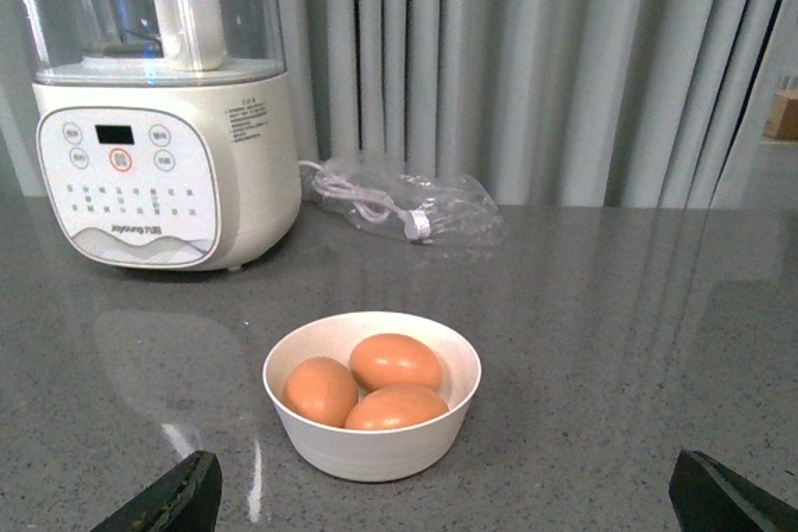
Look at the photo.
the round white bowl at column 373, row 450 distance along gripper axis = 13 cm
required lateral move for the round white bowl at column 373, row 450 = left
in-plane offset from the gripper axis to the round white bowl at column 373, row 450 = 2 cm left / 11 cm down
